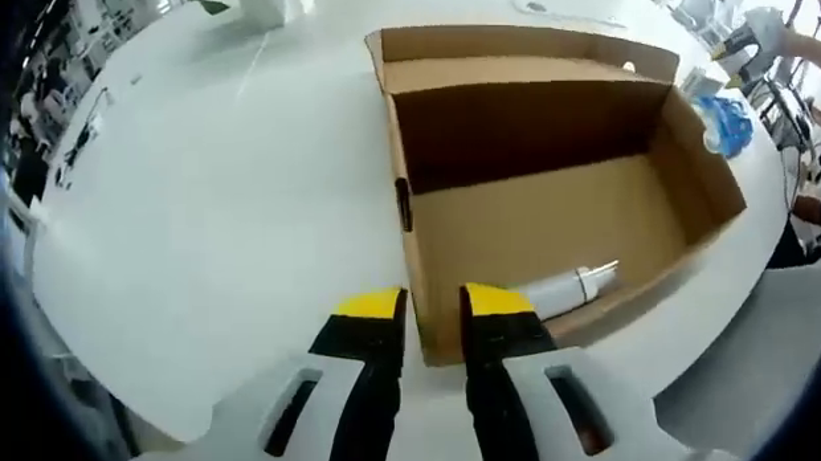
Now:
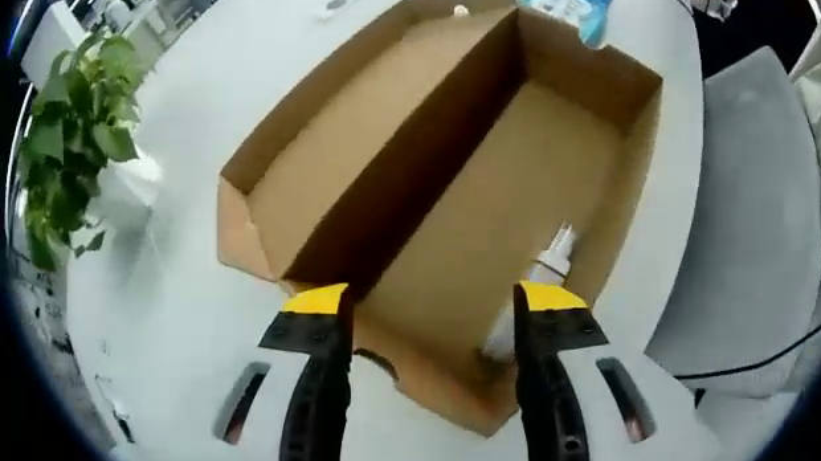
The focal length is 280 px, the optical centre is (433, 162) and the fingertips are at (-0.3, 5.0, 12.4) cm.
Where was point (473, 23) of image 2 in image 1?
[635, 75]
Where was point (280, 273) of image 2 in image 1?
[390, 91]
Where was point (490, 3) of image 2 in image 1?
[653, 74]
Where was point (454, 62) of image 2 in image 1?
[607, 78]
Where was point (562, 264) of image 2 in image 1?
[592, 290]
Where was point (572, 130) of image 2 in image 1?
[653, 210]
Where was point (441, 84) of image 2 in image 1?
[590, 82]
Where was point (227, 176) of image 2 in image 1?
[383, 35]
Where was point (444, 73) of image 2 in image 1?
[595, 78]
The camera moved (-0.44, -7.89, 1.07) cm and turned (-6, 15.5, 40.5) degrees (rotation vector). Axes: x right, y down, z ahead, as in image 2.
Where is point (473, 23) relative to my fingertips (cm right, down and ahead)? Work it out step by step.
In image 1: (635, 75)
Lens distortion: too large to triangulate
Depth ≈ 24.0 cm
Right of the camera ≈ 3.7 cm
Down from the camera ≈ -13.2 cm
Offset = (right, down, depth) − fingertips = (3.7, -13.2, 24.0) − (-0.3, 5.0, 12.4) = (4.0, -18.2, 11.6) cm
Between the fingers? no
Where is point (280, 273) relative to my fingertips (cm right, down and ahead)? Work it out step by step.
In image 1: (390, 91)
Lens distortion: too large to triangulate
Depth ≈ 13.8 cm
Right of the camera ≈ -9.1 cm
Down from the camera ≈ 6.5 cm
Offset = (right, down, depth) − fingertips = (-9.1, 6.5, 13.8) − (-0.3, 5.0, 12.4) = (-8.8, 1.5, 1.4) cm
Between the fingers? no
